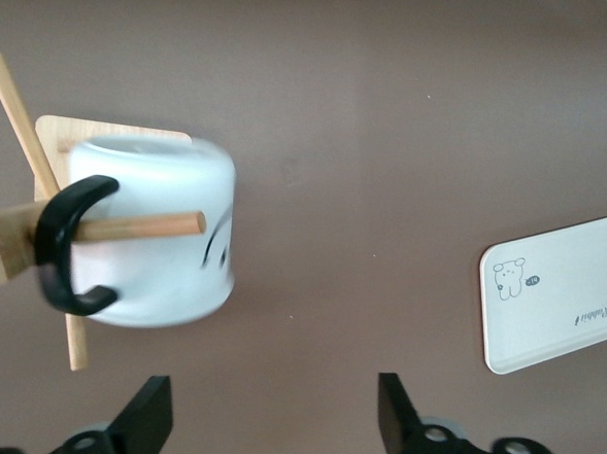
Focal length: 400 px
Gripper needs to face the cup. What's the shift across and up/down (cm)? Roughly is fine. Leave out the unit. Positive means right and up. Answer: -6, 4
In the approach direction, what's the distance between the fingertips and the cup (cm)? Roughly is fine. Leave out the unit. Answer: 4
